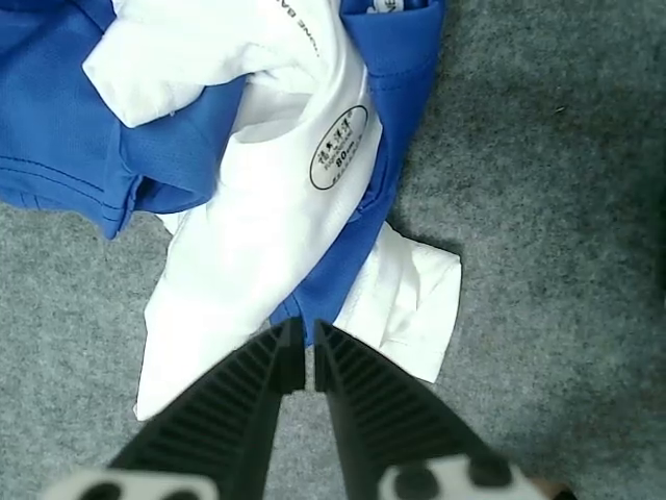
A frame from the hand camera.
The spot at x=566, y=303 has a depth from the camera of 23.6 centimetres.
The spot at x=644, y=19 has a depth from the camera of 20.7 centimetres.
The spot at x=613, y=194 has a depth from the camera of 22.3 centimetres.
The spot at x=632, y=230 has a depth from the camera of 22.6 centimetres.
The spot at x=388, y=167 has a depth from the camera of 17.4 centimetres.
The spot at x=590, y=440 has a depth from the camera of 24.8 centimetres.
